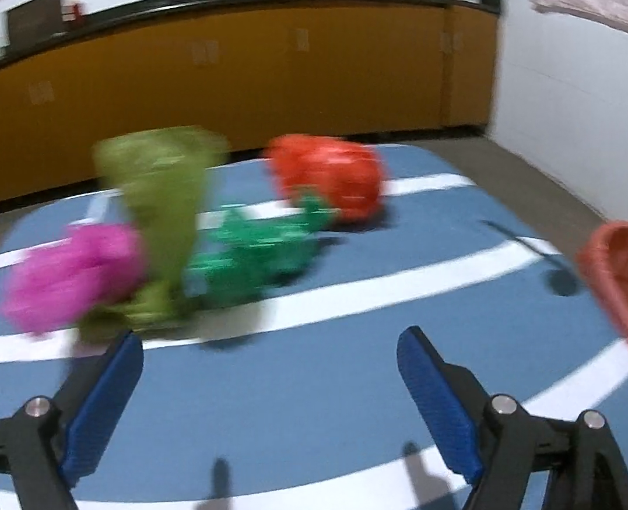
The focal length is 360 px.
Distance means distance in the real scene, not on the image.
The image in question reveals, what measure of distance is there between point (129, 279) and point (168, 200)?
0.244ft

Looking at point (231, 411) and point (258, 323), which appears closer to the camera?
point (231, 411)

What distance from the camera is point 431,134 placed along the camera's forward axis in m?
1.863

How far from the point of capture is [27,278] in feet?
0.495

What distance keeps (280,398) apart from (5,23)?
233.1 cm

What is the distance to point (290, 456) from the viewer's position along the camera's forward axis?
15.9cm

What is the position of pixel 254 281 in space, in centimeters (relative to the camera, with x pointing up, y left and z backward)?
(-1.9, 4.1, -24.4)

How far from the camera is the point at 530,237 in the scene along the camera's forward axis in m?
0.292

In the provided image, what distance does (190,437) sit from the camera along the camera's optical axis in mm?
164

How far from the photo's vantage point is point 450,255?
279 mm

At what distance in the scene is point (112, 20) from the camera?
1.030m

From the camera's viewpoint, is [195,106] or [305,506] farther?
[195,106]

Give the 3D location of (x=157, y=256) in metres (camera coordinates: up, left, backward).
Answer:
(-0.001, 0.085, -0.183)

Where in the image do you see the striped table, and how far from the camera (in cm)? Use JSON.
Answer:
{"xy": [332, 419], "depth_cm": 17.6}

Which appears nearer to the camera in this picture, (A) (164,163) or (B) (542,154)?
(A) (164,163)

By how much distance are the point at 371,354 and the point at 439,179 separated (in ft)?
0.809

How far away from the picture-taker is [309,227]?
259 mm

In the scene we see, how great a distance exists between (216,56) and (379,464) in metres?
1.498
